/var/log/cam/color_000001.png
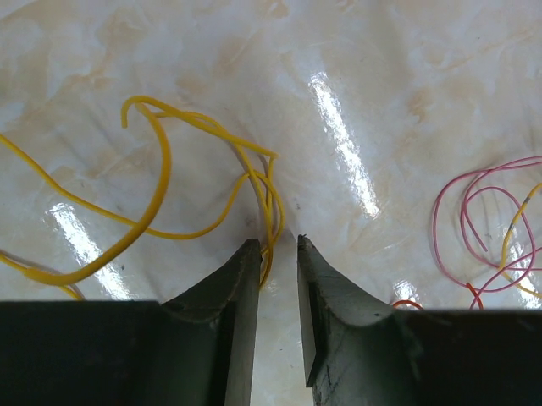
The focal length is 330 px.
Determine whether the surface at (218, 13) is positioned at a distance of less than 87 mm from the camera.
no
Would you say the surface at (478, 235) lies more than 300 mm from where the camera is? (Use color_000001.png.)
no
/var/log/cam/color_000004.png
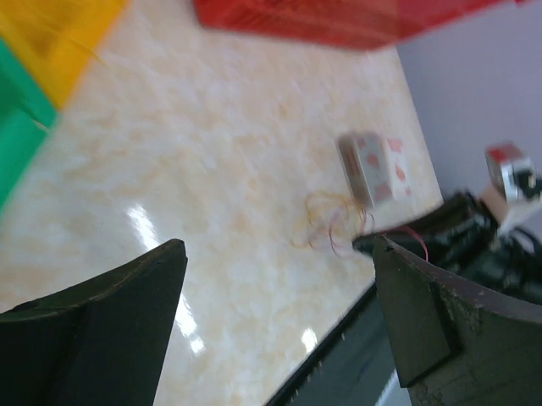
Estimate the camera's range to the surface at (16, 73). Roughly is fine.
around 177 mm
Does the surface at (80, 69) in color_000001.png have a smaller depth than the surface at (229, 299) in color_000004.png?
yes
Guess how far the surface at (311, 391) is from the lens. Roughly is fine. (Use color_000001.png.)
around 84 mm
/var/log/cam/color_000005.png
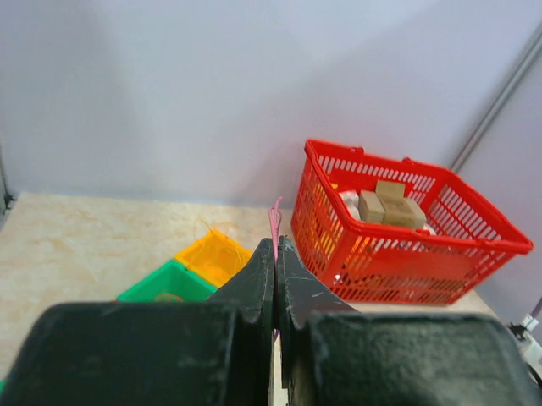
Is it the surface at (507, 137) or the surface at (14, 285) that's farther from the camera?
the surface at (507, 137)
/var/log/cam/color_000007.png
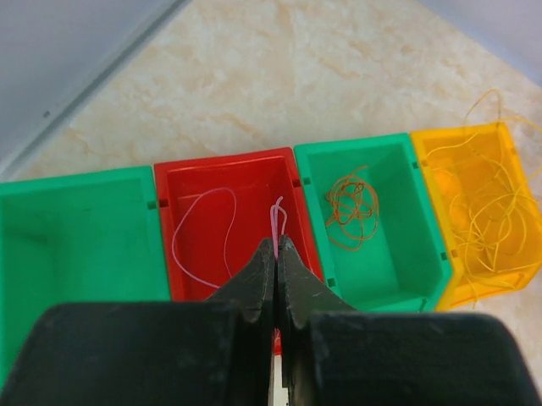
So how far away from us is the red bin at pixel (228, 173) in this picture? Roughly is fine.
around 304 mm
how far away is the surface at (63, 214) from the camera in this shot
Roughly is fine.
around 298 mm
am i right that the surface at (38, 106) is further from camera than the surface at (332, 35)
no
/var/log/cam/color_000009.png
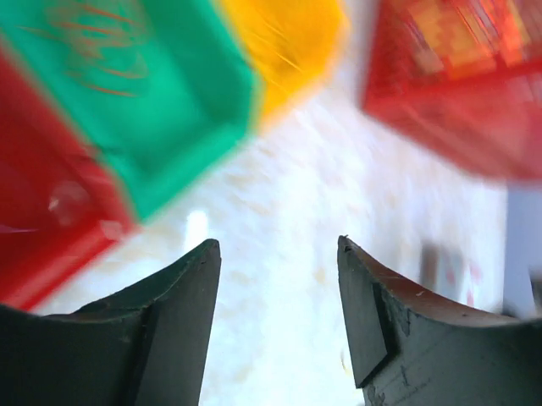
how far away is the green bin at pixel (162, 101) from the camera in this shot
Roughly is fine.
around 271 mm
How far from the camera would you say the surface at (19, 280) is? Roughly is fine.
around 184 mm
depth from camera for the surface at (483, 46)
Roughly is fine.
around 288 mm
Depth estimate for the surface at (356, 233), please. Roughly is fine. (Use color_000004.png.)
around 488 mm
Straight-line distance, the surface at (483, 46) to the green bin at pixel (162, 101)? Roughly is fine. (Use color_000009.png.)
around 282 mm
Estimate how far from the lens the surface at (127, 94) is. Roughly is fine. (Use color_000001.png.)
around 129 mm
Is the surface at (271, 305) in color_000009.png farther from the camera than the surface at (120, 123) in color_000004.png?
yes
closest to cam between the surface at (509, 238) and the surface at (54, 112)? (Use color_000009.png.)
the surface at (54, 112)
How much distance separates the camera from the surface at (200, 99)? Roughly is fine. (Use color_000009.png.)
around 281 mm
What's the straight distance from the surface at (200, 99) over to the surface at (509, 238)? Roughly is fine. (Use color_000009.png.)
around 751 mm
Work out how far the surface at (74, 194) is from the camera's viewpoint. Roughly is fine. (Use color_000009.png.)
around 214 mm
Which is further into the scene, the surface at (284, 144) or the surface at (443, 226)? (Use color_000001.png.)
the surface at (443, 226)
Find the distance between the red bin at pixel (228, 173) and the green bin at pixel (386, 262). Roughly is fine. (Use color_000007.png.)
around 201 mm
